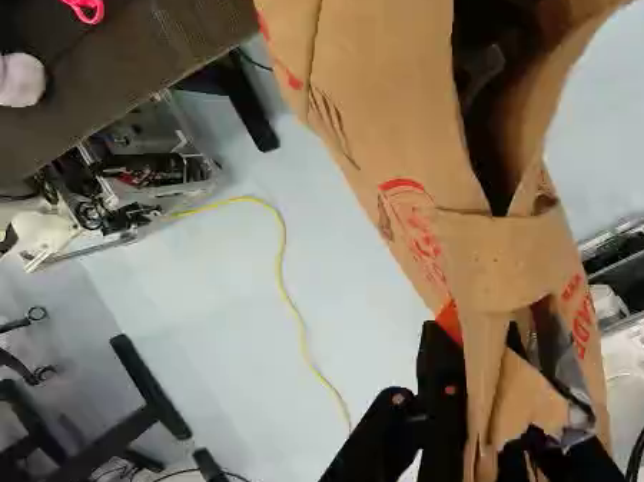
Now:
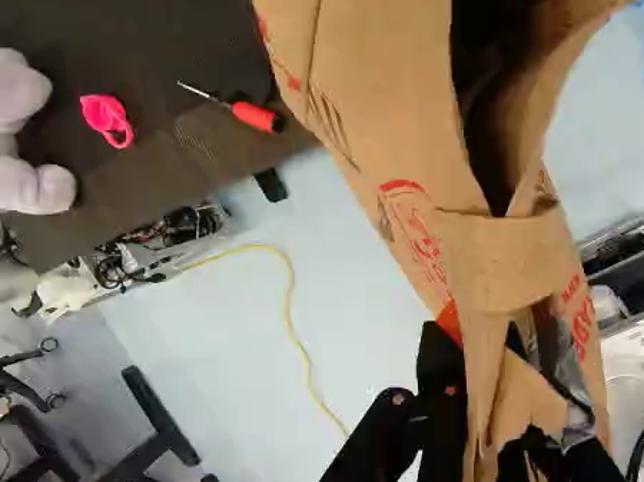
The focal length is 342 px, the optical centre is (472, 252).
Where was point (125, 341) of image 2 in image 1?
[113, 307]
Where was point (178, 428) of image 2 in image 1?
[169, 400]
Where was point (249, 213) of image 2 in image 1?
[239, 166]
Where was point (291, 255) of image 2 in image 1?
[283, 210]
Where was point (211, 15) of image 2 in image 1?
out of view
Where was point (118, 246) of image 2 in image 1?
[98, 181]
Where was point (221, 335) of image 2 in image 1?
[211, 298]
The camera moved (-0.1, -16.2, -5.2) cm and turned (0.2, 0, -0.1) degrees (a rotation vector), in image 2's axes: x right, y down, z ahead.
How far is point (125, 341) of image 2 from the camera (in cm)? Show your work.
In image 1: (113, 307)
Lens distortion: too large to triangulate
Depth by eye: about 153.1 cm
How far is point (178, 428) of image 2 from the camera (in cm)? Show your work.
In image 1: (169, 400)
Lens distortion: too large to triangulate
Depth by eye: about 164.6 cm
